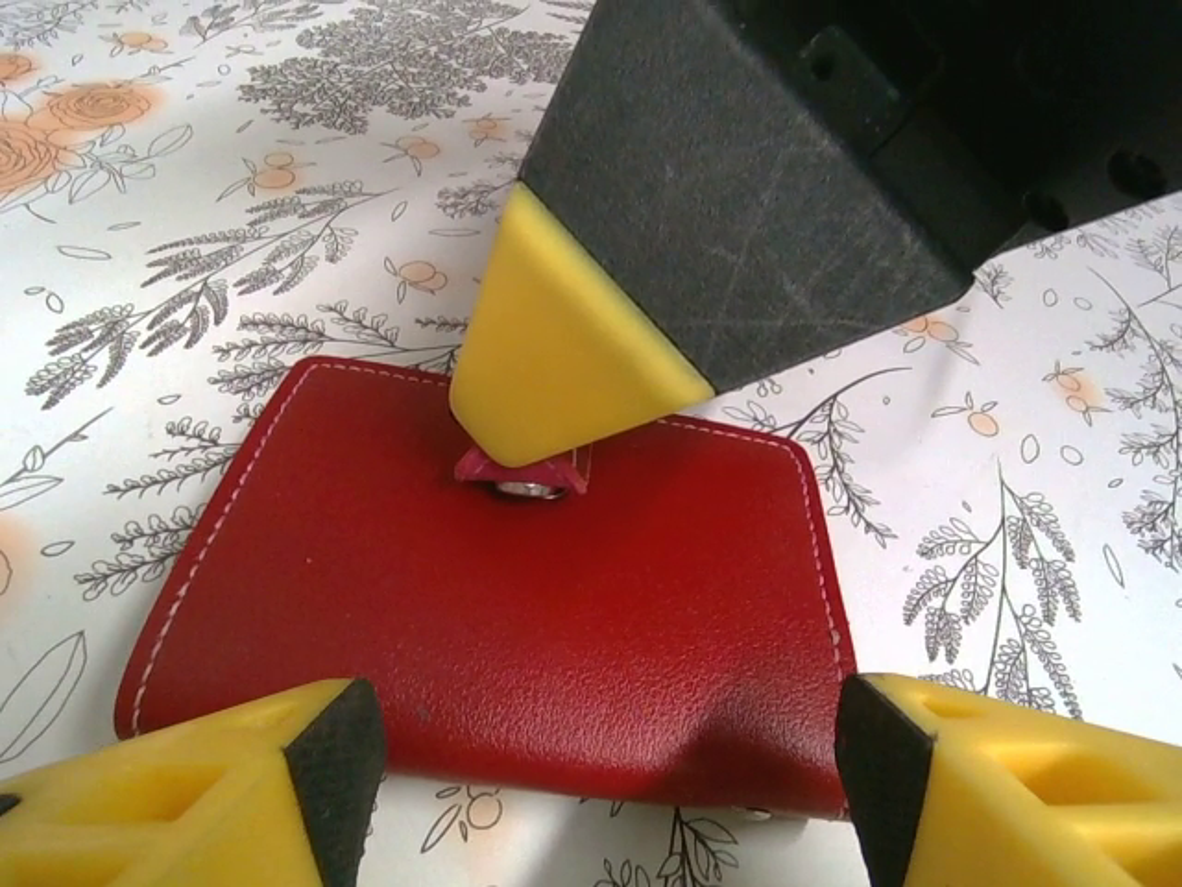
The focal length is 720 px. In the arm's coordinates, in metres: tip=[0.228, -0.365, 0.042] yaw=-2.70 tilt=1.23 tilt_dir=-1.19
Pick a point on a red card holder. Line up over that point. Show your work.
Red card holder: at (554, 629)
Going straight down, the gripper lands at: (597, 746)
Error right in the picture ≈ -0.007 m
Error up in the picture ≈ 0.018 m
Picture right, in the arm's axes = (cos(yaw), sin(yaw)) = (cos(-2.70), sin(-2.70)) = (-0.904, -0.427)
Picture up, in the arm's axes = (-sin(yaw), cos(yaw)) = (0.427, -0.904)
Move = error right · picture right + error up · picture up = -0.007 · (-0.904, -0.427) + 0.018 · (0.427, -0.904) = (0.014, -0.013) m
New position = tip + move = (0.228, -0.365) + (0.014, -0.013) = (0.242, -0.378) m
Distance to move = √(0.014² + (-0.013)²) = 0.019 m
Lined up before moving (within 0.02 m)? 0.019 < 0.02, so yes
